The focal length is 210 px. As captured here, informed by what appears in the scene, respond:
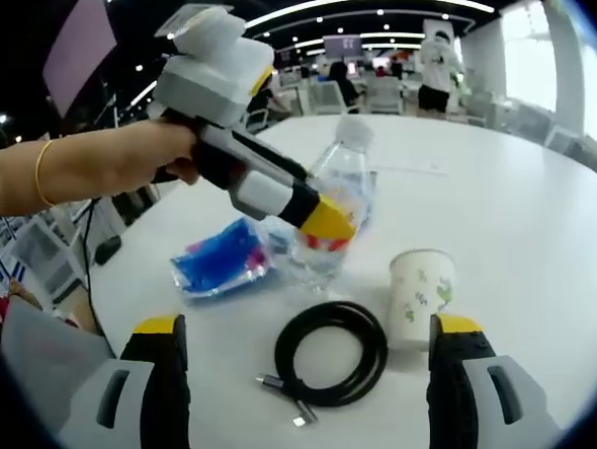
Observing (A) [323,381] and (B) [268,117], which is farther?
(B) [268,117]

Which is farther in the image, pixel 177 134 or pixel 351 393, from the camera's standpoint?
pixel 351 393

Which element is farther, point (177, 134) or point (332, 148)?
point (332, 148)

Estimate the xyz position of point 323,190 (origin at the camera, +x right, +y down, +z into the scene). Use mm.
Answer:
(19, -26, 160)

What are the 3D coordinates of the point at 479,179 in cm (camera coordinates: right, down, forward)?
(38.8, -9.6, 33.5)

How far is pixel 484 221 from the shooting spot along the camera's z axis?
9.77 inches

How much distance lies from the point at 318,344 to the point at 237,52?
24.0cm

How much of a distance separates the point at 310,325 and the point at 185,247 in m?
0.267

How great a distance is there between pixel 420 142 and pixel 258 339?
0.638m

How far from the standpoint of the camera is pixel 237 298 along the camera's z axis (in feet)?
0.802

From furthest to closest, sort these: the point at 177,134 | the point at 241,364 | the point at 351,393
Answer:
the point at 241,364 → the point at 351,393 → the point at 177,134

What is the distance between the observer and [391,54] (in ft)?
11.320

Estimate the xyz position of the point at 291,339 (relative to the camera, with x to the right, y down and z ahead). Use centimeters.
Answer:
(-0.7, 11.0, 18.6)

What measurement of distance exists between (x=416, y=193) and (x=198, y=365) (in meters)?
0.414

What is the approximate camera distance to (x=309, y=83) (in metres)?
2.979

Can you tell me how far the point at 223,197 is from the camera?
0.469 m

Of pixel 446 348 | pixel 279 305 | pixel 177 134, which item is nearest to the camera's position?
pixel 446 348

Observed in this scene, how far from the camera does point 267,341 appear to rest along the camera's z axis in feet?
0.641

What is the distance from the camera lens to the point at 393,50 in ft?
11.196

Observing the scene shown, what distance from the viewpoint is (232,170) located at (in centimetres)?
11.7

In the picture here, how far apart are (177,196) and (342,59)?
3.115 m

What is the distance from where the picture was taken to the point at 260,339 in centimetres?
19.8

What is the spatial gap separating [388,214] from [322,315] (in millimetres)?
192
